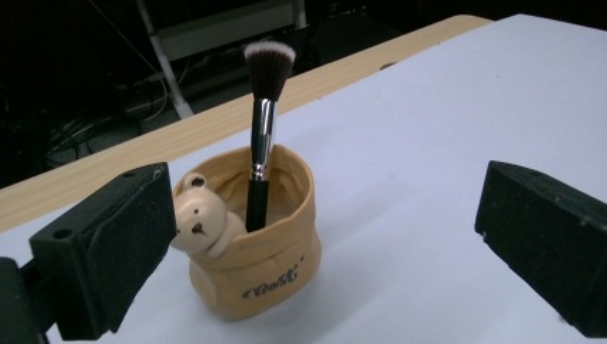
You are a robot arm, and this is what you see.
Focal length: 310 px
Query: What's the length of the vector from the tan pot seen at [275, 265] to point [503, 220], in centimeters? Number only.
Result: 11.0
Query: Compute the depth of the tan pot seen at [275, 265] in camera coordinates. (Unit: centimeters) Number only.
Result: 16.2
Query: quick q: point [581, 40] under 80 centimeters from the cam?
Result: yes
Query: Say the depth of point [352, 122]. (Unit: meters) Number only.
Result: 0.320
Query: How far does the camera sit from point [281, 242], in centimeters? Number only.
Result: 15.5
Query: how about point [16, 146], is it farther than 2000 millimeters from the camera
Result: no
